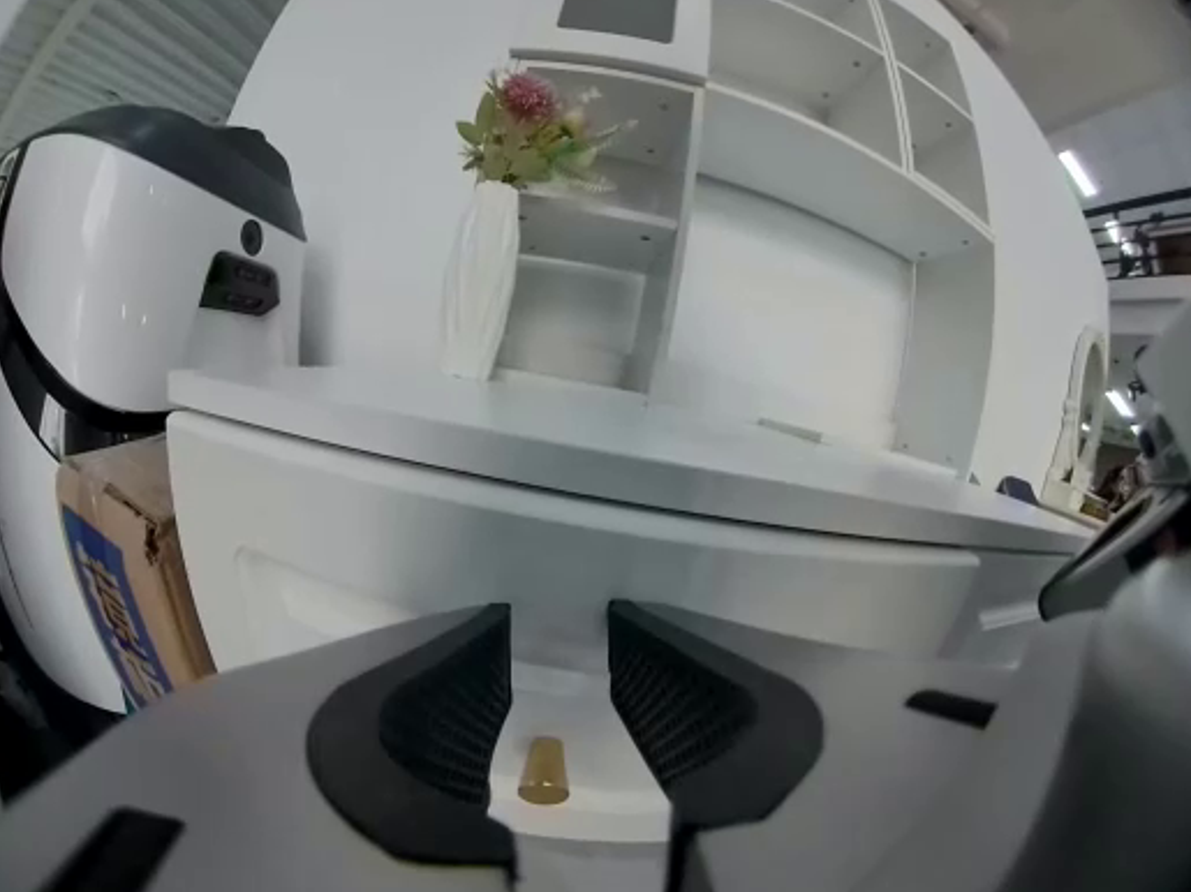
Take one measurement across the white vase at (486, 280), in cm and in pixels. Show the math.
Real size ≈ 6.5 cm
Endpoints: (448, 273), (512, 286)
Size in pixels = sqrt((512 - 448)^2 + (286 - 273)^2) = 65 px
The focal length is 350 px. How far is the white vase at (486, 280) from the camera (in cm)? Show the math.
Distance = focal length * real size / size in pixels = 350 * 6.5 / 65 = 35.0 cm
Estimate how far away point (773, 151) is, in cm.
46.1
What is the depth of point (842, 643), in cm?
10.8
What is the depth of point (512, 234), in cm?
33.0
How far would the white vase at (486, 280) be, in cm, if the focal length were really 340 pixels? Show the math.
Distance = focal length * real size / size in pixels = 340 * 6.5 / 65 = 34.0 cm
